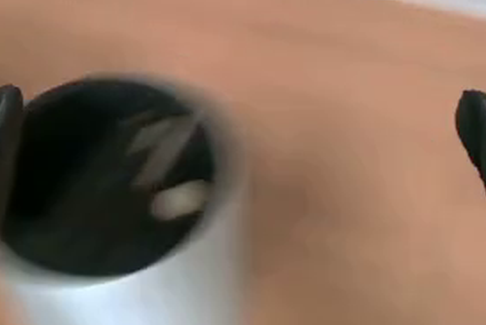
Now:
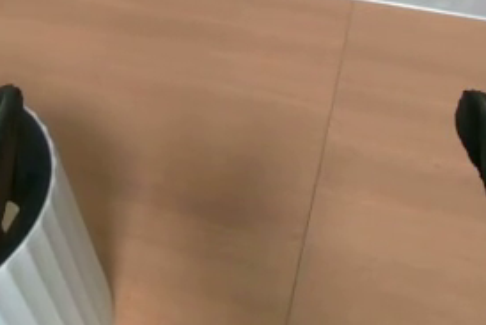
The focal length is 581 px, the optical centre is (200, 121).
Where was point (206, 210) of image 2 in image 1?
[334, 215]
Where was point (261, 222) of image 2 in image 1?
[389, 232]
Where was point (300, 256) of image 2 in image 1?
[429, 270]
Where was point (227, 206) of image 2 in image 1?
[355, 213]
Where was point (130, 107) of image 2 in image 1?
[259, 108]
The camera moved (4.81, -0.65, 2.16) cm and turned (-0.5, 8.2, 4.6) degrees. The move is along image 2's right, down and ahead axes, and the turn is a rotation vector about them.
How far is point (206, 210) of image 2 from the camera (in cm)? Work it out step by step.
In image 1: (334, 215)
Lens distortion: small
With the camera's turn undone = (334, 215) rotated by (0.5, -8.2, -4.6) degrees = (255, 200)
Shift in x = 255 - 206 = 49 px
Pixels from centre = 255 - 200 = 55 px
Depth = (focal length * move right - pixels from centre * move ahead) / shift = (581 * 4.81 - 55 * 2.16) / 49 = (2794.61 - 118.8) / 49 = 2675.81 / 49 = 54.6 cm
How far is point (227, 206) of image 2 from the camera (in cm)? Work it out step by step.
In image 1: (355, 213)
Lens distortion: small
With the camera's turn undone = (355, 213) rotated by (0.5, -8.2, -4.6) degrees = (275, 196)
Shift in x = 275 - 227 = 48 px
Pixels from centre = 275 - 200 = 75 px
Depth = (focal length * move right - pixels from centre * move ahead) / shift = (581 * 4.81 - 75 * 2.16) / 48 = (2794.61 - 162) / 48 = 2632.61 / 48 = 54.8 cm
